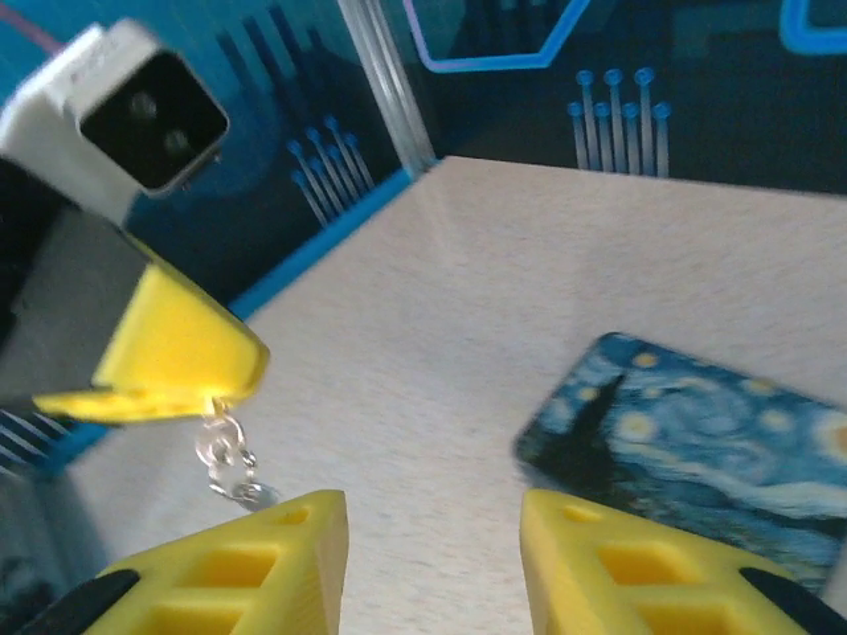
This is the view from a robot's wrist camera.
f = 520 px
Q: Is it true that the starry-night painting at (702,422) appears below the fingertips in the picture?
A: No.
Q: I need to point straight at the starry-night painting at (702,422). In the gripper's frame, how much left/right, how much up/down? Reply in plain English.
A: In the gripper's own frame, pointing the fingers straight at the starry-night painting at (702,422) calls for a shift of 6.5 inches to the right and 4.8 inches down.
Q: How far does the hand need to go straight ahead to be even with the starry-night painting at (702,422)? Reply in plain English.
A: Depth-wise, along the approach, the starry-night painting at (702,422) lies in front of the fingers by 7.3 inches.
